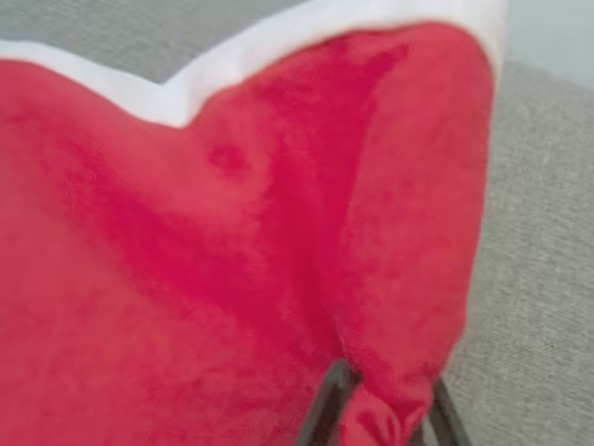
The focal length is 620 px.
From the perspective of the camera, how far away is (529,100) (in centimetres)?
22.8

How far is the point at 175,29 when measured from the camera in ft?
0.729

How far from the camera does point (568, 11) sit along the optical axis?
1.101 feet

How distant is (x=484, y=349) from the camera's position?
5.85 inches

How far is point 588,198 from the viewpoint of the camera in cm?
19.3

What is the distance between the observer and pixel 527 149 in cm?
20.7

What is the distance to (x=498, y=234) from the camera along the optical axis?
17.6cm

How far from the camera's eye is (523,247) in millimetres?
174

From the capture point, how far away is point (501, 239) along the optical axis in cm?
17.5
